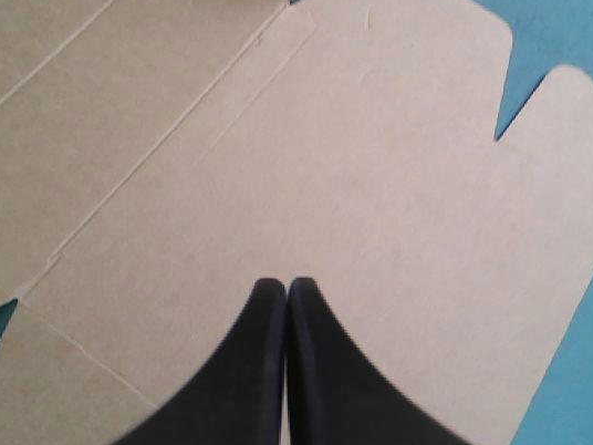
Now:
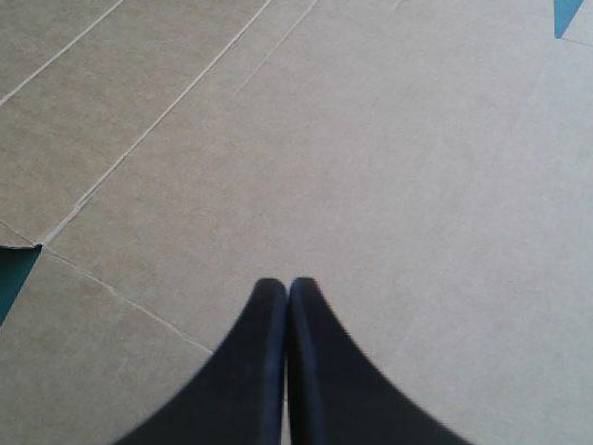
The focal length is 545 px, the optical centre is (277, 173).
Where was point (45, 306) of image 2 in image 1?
[21, 361]
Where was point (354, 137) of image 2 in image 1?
[305, 220]
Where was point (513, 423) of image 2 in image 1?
out of view
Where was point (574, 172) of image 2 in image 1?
[476, 280]
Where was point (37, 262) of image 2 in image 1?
[13, 316]
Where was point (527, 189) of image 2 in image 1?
[436, 292]
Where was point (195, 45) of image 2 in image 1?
[168, 90]
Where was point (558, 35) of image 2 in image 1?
[495, 138]
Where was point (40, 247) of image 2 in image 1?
[15, 301]
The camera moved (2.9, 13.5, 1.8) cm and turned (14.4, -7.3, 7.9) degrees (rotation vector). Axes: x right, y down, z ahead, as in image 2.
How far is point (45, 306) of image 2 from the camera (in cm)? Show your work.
Match in image 1: (21, 361)
Lens distortion: small
With the camera's turn undone = (21, 361) rotated by (-14.4, 7.3, -7.9) degrees = (113, 551)
Shift in y = 551 - 306 = 245 px
Pixels from centre = 551 - 173 = 378 px
Depth = (focal length * move down - pixels from centre * move ahead) / shift = (545 * 13.5 - 378 * 1.8) / 245 = (7357.5 - 680.4) / 245 = 6677.1 / 245 = 27.3 cm
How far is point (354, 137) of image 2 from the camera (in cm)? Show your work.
Match in image 1: (305, 220)
Lens distortion: small
With the camera's turn undone = (305, 220) rotated by (-14.4, 7.3, -7.9) degrees = (396, 356)
Shift in y = 356 - 137 = 219 px
Pixels from centre = 356 - 173 = 183 px
Depth = (focal length * move down - pixels from centre * move ahead) / shift = (545 * 13.5 - 183 * 1.8) / 219 = (7357.5 - 329.4) / 219 = 7028.1 / 219 = 32.1 cm
